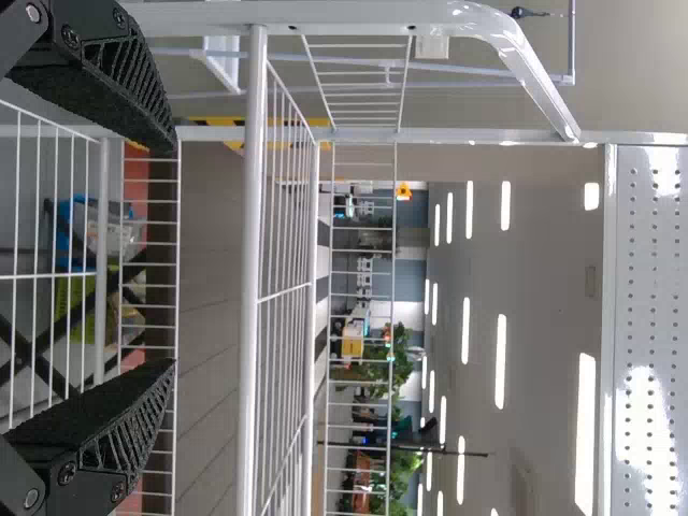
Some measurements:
<question>How far from the camera would you say the spot at (667,38) is in cm? Format: JSON</question>
<answer>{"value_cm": 142}</answer>
<question>How far back from the lens is the spot at (577,30) in cm? Format: JSON</question>
<answer>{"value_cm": 146}</answer>
<question>Determine the distance from the spot at (667,38) to the spot at (642,65). [cm] Format: JSON</question>
<answer>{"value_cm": 12}</answer>
<question>How far back from the lens is the spot at (529,124) in cm? Format: JSON</question>
<answer>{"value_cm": 147}</answer>
<question>Estimate, in the real 3D scene, the distance from the spot at (603,80) to the spot at (577,30). [cm] Format: JSON</question>
<answer>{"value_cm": 20}</answer>
<question>What's the z-distance of the spot at (603,80) from the camera in cm? Format: JSON</question>
<answer>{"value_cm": 144}</answer>
